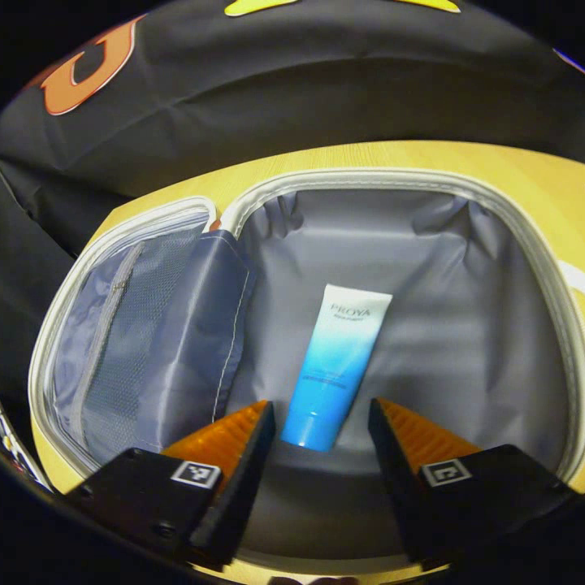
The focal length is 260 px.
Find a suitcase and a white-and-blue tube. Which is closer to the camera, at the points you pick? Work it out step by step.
Suitcase: pixel (543, 268), depth ~ 11.9 cm
White-and-blue tube: pixel (336, 365), depth ~ 14.5 cm
Depths: 11.9 < 14.5
Answer: suitcase
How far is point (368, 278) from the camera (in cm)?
19.8
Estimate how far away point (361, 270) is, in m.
0.203
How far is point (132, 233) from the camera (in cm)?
21.2
